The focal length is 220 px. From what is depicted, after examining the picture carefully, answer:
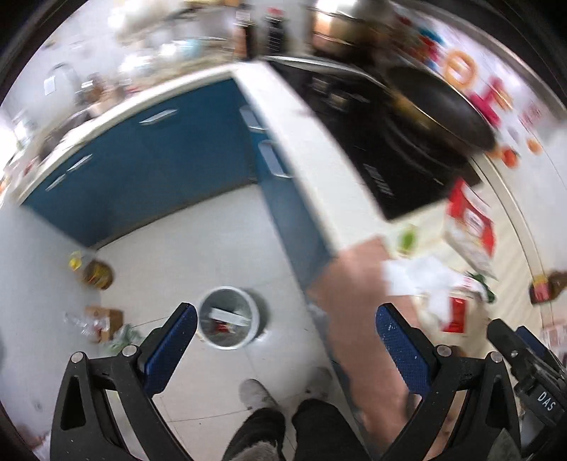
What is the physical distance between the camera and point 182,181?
0.98 metres

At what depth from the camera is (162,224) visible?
3.885 ft

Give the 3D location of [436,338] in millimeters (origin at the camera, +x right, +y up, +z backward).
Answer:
(247, -160, -256)

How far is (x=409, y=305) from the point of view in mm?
278

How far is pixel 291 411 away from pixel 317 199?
1.02 m

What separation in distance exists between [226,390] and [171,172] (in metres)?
1.09

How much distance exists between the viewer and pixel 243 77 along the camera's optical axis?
0.53 meters

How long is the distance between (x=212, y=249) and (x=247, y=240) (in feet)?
0.67

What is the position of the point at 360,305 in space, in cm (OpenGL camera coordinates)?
(11.6, -10.0, -30.3)

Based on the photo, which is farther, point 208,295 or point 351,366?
point 208,295

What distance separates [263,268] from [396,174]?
84.3 cm

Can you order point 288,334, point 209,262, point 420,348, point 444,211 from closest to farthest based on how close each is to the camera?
1. point 420,348
2. point 444,211
3. point 288,334
4. point 209,262

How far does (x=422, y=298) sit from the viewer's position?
0.28 meters

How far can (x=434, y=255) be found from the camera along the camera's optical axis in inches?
12.21

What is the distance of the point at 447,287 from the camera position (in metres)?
0.29

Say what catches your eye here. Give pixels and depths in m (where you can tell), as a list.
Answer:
- dark pan [436,103]: 0.364 m
- oil bottle [96,273]
- white trash bin [229,316]: 0.868 m
- white counter [319,160]: 0.378 m
- cardboard box [106,317]: 0.816 m

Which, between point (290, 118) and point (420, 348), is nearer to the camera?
point (420, 348)

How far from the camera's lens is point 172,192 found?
1.02 metres
